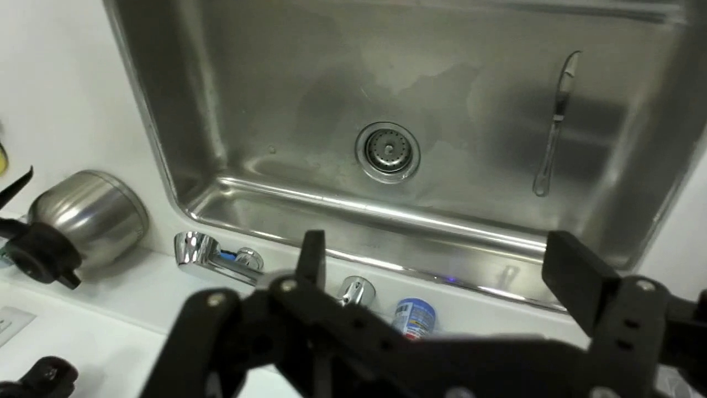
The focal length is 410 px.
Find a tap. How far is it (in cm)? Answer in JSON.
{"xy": [357, 292], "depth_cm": 66.6}
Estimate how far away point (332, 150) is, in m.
0.750
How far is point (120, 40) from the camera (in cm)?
59.7
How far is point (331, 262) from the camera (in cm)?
69.1
